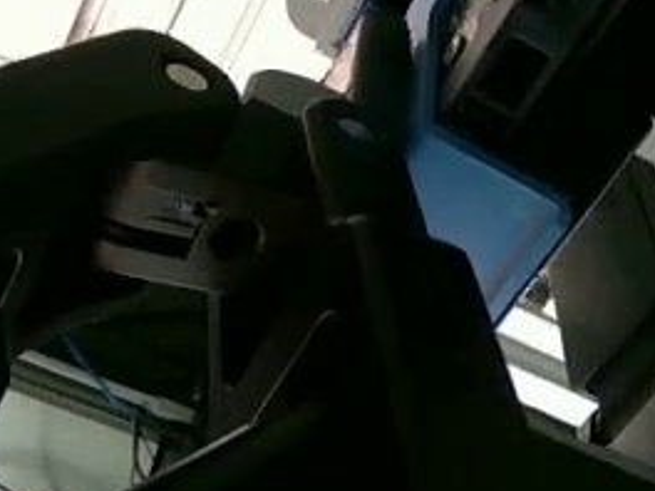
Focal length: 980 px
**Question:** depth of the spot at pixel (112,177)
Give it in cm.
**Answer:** It's 9.9 centimetres away.

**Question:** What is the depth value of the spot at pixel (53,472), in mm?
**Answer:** Roughly 1397 millimetres.

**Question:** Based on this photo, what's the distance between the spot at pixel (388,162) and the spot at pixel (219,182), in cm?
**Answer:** Around 1.9 centimetres, point to point.

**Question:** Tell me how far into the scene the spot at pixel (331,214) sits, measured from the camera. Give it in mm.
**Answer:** Looks like 97 millimetres.

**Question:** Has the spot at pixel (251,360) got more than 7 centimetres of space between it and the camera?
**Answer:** Yes

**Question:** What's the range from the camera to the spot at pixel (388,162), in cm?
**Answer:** It's roughly 11.0 centimetres from the lens.

